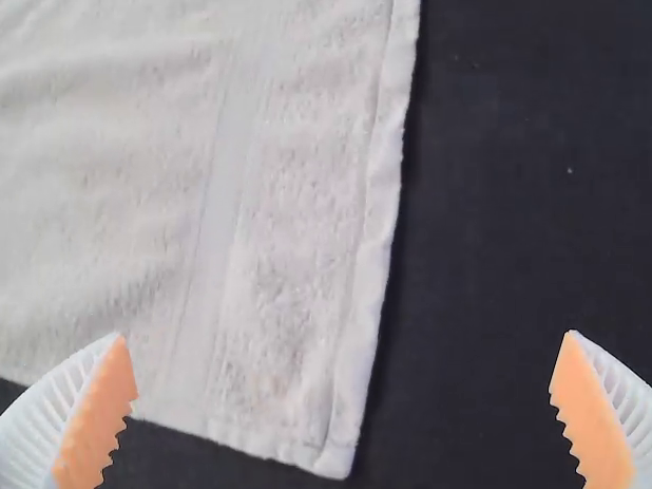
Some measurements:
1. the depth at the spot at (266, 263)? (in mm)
About 239mm from the camera.
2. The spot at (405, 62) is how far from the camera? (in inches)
That's 10.0in.
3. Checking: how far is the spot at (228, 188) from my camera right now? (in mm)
Roughly 253mm.
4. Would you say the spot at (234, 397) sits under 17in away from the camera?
yep
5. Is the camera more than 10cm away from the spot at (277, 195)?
yep
